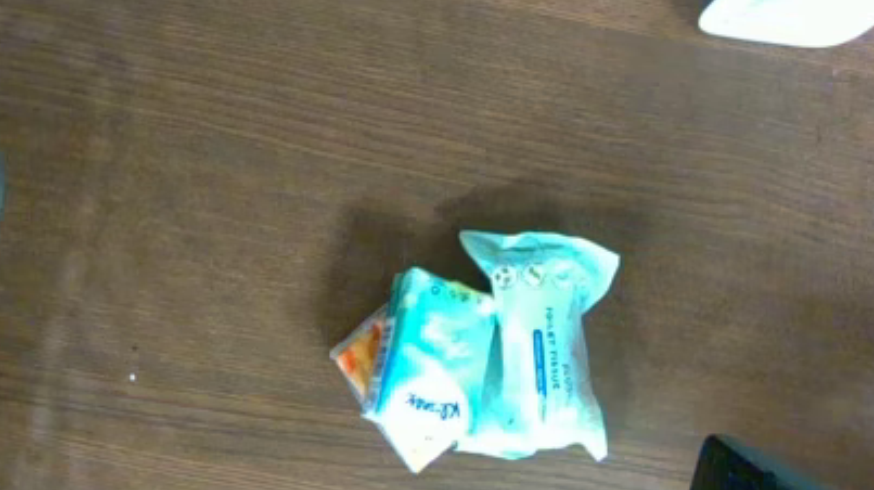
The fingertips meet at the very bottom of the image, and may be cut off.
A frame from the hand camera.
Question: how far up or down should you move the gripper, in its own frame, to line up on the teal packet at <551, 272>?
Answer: 10.2 centimetres down.

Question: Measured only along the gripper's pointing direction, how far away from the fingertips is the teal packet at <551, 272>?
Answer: 23.8 centimetres.

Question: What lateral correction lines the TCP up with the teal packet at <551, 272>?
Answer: 10.2 centimetres to the right.

